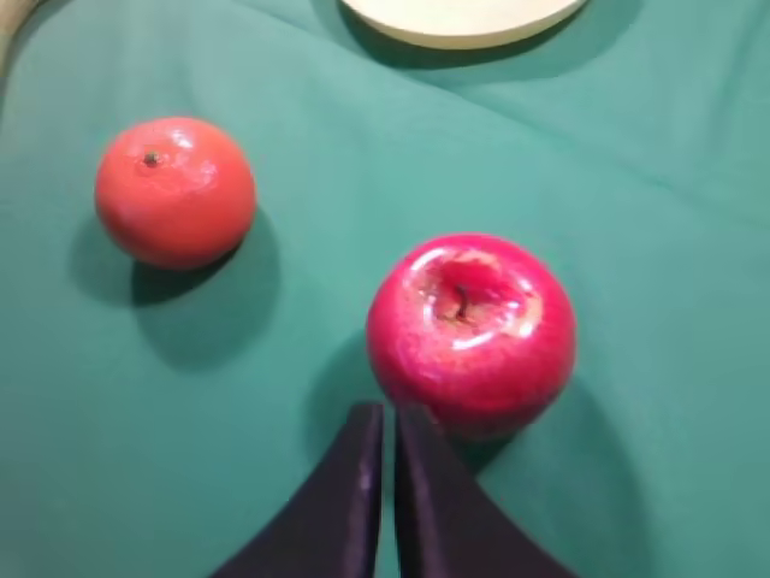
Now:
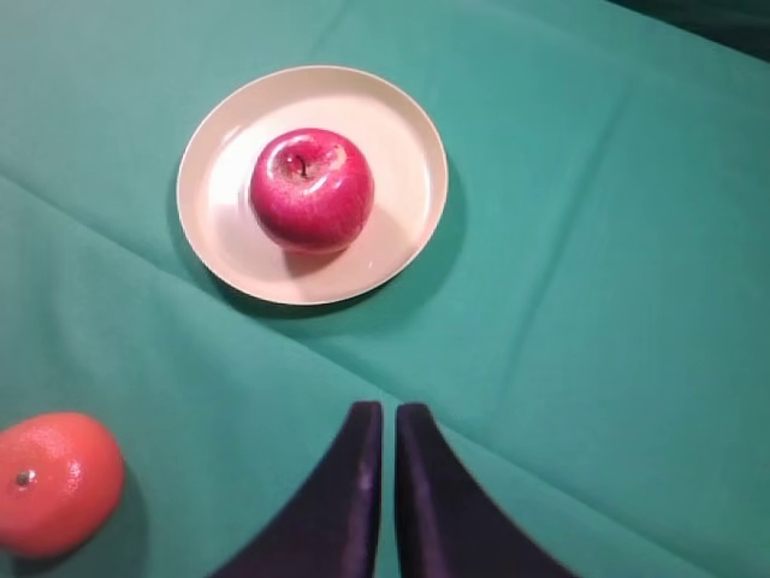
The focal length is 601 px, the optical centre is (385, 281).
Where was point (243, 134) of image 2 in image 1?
out of view
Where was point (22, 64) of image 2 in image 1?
out of view
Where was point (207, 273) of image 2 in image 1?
[346, 31]
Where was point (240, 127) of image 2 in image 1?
out of view
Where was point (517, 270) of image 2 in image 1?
[720, 14]
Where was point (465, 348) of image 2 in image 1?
[655, 93]
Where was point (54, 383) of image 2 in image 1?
hidden
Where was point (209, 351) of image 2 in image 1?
[348, 102]
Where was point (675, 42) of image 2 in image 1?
out of view
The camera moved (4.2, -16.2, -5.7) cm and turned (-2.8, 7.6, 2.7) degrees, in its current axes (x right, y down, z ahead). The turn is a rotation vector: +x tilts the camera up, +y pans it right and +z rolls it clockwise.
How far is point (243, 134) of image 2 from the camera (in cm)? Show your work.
In image 1: out of view, so can't triangulate
Depth by eye ~ 44.0 cm
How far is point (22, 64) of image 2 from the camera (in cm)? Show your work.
In image 1: out of view, so can't triangulate
Depth by eye ~ 48.3 cm
